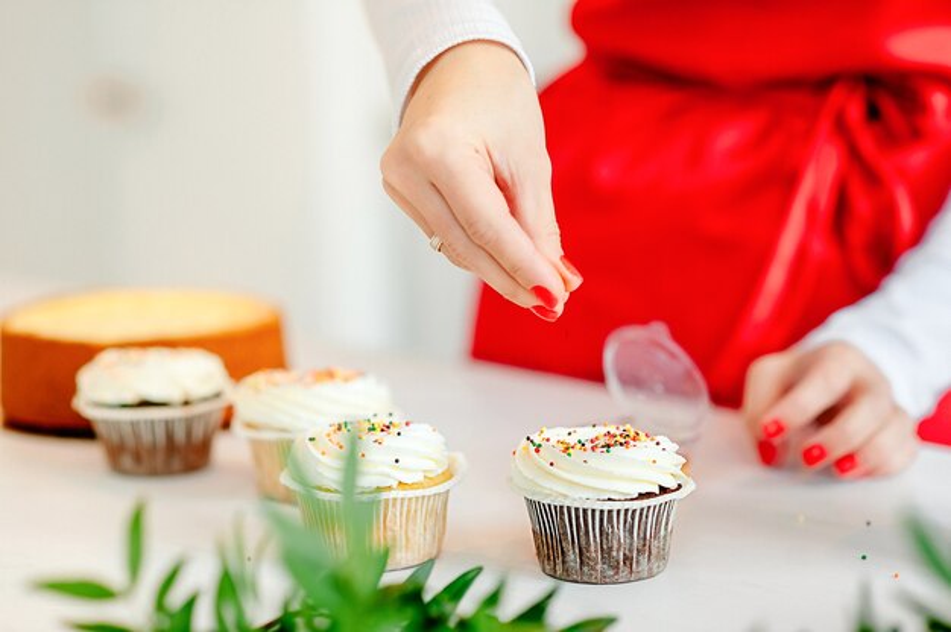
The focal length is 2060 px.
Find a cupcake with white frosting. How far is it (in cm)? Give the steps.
Pixel: (380, 479)
Endpoints: (290, 453), (447, 505)
Apparent span = sqrt((447 - 290)^2 + (505 - 453)^2) = 165 px
Actual span: about 6.8 cm
Distance from the camera = focal length * actual span / apparent span = 2060 * 6.8 / 165 = 84.9 cm
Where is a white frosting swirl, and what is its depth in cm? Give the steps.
Pixel: (596, 464)
Endpoints: (512, 462), (684, 462)
Apparent span = 684 - 512 = 172 px
Actual span: about 6.9 cm
Distance from the camera = focal length * actual span / apparent span = 2060 * 6.9 / 172 = 82.6 cm
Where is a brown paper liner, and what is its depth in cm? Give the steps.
Pixel: (602, 540)
Endpoints: (533, 538), (669, 541)
Apparent span = sqrt((669 - 533)^2 + (541 - 538)^2) = 136 px
Actual span: about 5.4 cm
Distance from the camera = focal length * actual span / apparent span = 2060 * 5.4 / 136 = 81.8 cm
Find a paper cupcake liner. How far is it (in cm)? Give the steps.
Pixel: (389, 518)
Endpoints: (301, 515), (445, 520)
Apparent span = sqrt((445 - 301)^2 + (520 - 515)^2) = 144 px
Actual span: about 6.0 cm
Distance from the camera = focal length * actual span / apparent span = 2060 * 6.0 / 144 = 85.8 cm
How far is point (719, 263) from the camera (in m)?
1.136
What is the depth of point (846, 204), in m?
1.115
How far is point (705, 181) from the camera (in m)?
1.142
